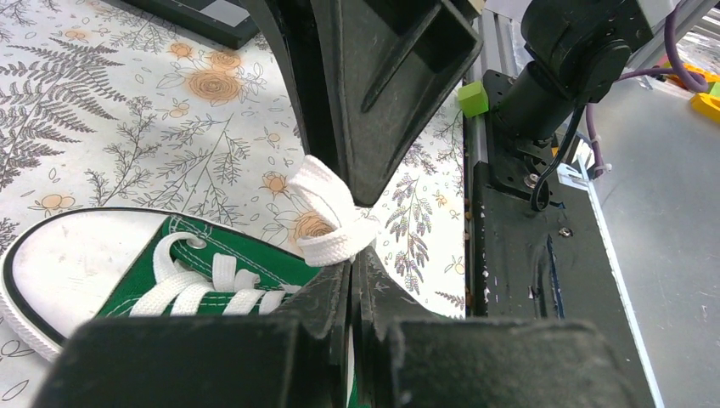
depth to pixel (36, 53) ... 283 millimetres
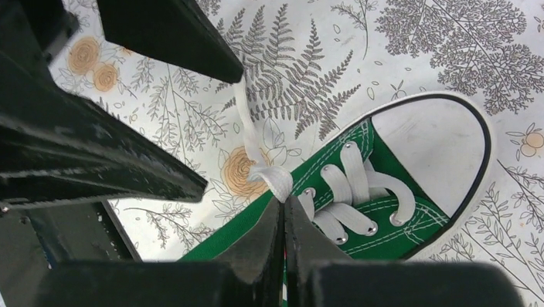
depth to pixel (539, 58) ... 208 millimetres
